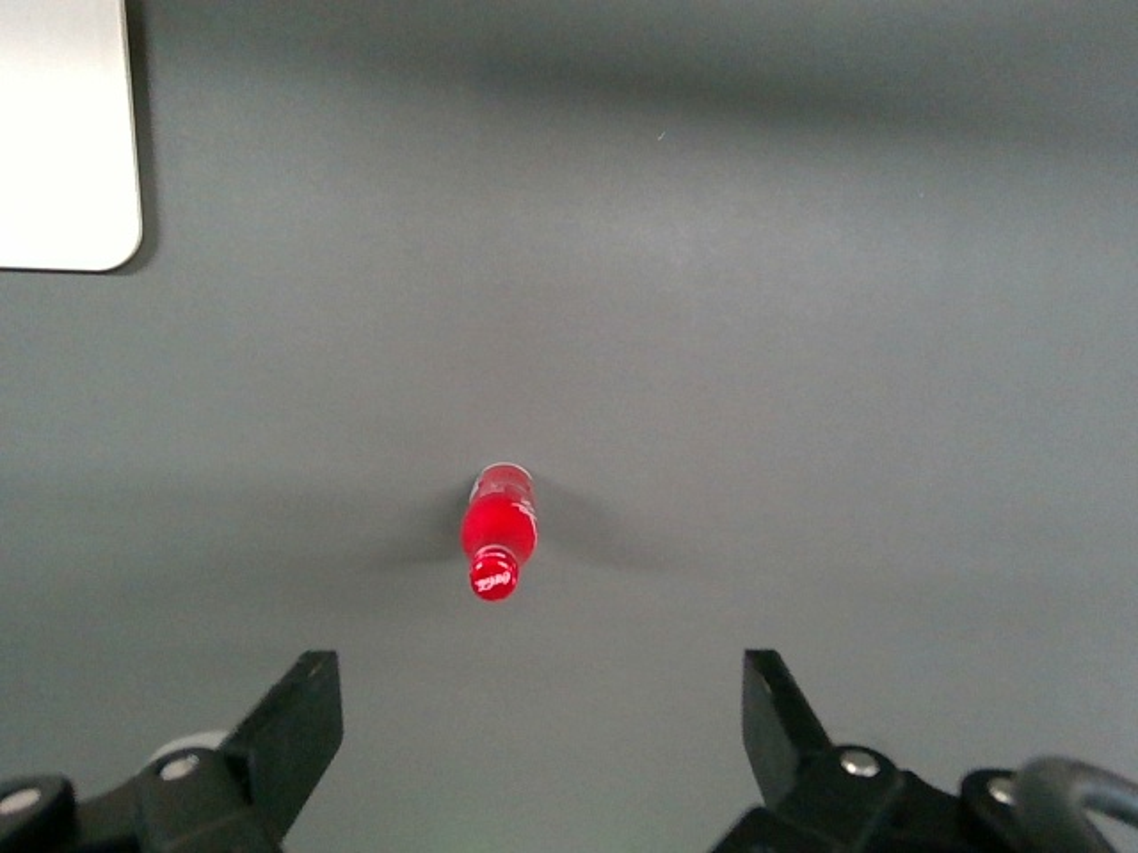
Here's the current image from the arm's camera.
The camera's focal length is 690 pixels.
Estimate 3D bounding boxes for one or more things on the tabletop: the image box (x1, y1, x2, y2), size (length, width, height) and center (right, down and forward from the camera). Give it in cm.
1. red bottle: [461, 464, 537, 601], [4.7, 4.7, 17.8], [-4.7, 6.0, 48.8] cm

